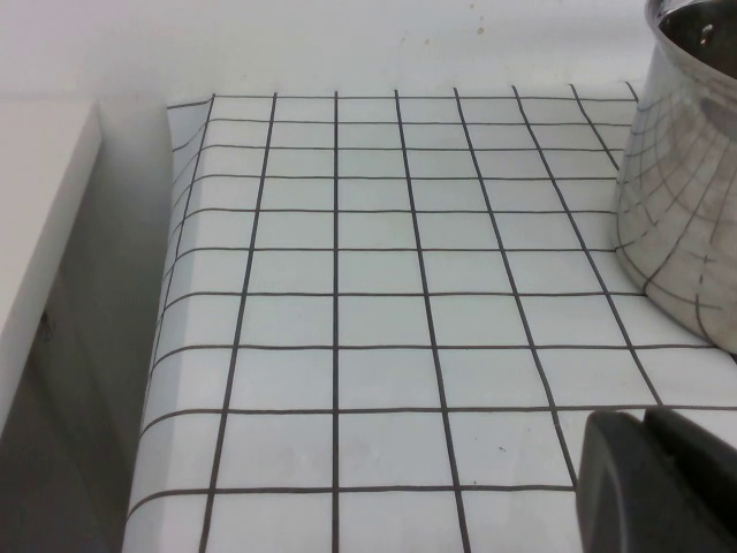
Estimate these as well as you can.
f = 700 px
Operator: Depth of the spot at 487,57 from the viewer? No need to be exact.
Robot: 58 centimetres
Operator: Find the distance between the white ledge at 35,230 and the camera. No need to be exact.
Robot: 43 centimetres
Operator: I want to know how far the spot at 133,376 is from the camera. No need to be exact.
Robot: 74 centimetres
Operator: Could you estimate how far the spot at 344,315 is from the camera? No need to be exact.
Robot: 37 centimetres
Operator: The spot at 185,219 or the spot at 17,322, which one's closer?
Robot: The spot at 17,322
